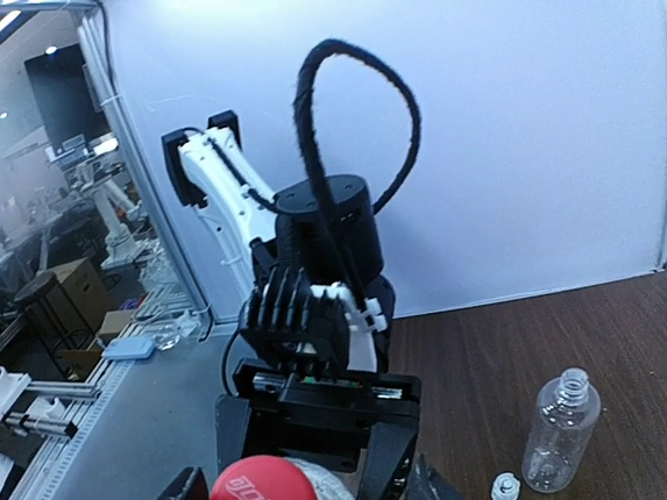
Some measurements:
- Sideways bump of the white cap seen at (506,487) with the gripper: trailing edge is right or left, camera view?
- Left.
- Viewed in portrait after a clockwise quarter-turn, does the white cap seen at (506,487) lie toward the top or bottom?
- Bottom.
